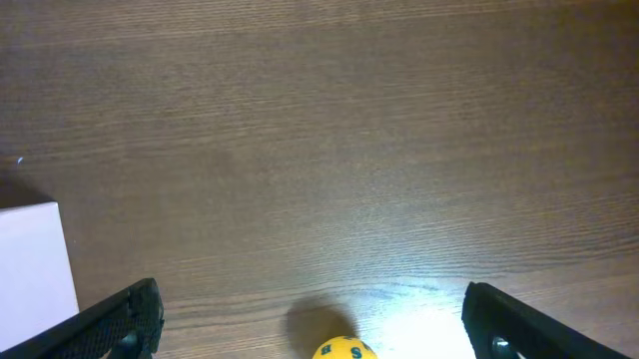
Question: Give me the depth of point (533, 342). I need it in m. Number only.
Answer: 0.067

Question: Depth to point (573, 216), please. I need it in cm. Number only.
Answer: 35.0

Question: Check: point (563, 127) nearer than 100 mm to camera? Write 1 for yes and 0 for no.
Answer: 0

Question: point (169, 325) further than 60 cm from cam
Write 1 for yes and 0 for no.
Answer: 0

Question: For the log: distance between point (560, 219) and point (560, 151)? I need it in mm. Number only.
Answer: 75

